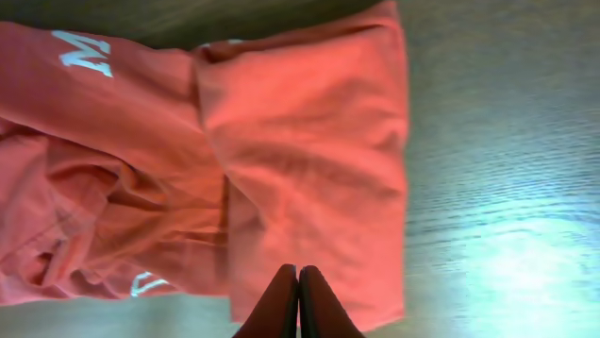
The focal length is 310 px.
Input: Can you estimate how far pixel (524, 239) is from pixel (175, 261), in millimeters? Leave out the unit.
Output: 265
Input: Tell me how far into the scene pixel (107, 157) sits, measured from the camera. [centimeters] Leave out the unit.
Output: 21.5
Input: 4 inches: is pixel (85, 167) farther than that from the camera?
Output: yep
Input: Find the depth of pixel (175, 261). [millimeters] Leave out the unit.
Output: 249
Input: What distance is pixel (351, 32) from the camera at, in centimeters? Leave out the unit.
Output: 17.1
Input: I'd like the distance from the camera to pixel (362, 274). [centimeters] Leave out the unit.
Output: 19.8
